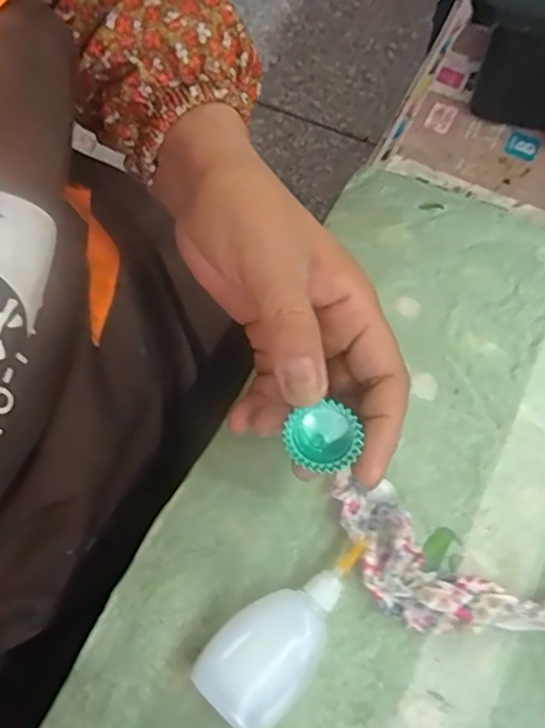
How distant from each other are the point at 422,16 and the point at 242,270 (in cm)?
160.6

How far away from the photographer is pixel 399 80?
4.879ft

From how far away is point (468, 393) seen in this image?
335mm

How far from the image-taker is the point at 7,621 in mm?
326

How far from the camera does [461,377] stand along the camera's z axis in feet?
1.111

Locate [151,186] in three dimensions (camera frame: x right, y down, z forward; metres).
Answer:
(-0.063, -0.091, 0.318)

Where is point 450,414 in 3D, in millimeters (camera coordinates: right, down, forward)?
(98, 28, 332)

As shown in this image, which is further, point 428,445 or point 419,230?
point 419,230

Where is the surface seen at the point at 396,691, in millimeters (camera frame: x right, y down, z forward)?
(59, 156, 274)

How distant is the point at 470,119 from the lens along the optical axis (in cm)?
41.0

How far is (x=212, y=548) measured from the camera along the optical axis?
0.301m

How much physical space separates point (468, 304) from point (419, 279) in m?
0.032

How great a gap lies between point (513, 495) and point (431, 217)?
0.172 m

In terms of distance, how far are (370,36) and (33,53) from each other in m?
1.508

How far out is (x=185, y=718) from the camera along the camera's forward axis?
0.268 metres

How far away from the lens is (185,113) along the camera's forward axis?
284 mm

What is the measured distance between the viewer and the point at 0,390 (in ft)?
0.944

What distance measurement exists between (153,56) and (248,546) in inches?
9.57

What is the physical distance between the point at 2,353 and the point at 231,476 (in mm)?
130

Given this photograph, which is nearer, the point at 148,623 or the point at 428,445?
the point at 148,623

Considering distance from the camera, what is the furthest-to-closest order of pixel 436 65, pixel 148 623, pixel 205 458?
pixel 436 65 → pixel 205 458 → pixel 148 623

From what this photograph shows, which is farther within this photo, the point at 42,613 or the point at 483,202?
the point at 483,202

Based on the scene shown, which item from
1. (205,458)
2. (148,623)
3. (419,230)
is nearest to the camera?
(148,623)
